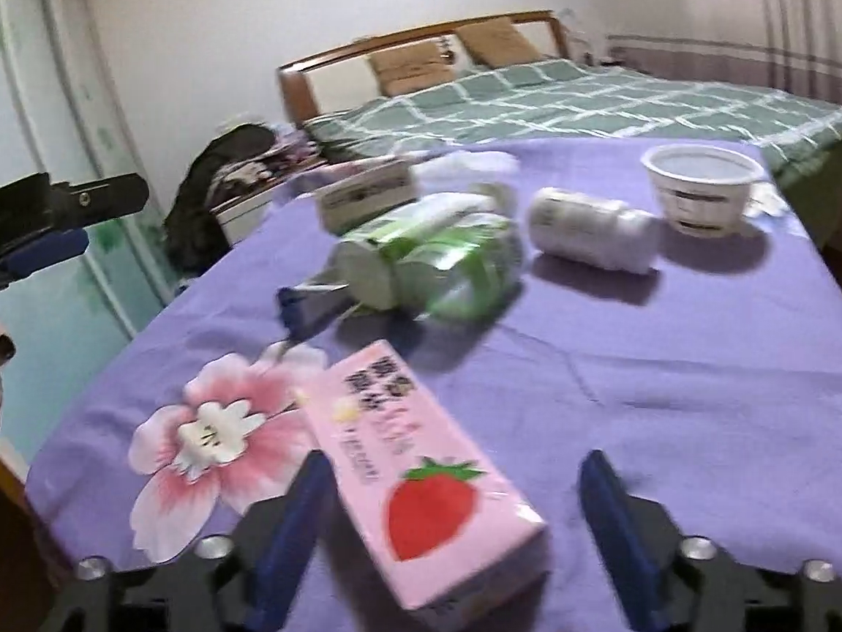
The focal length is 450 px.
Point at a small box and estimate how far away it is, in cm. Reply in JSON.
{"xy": [369, 194], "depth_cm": 30.2}
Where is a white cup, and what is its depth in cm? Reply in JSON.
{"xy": [705, 190], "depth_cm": 25.8}
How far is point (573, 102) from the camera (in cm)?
162.2
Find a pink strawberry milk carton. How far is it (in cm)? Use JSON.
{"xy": [423, 483], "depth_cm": 14.3}
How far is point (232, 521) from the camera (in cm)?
19.0
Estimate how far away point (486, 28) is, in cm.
226.9
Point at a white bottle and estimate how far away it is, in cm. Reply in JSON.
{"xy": [592, 231], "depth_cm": 26.3}
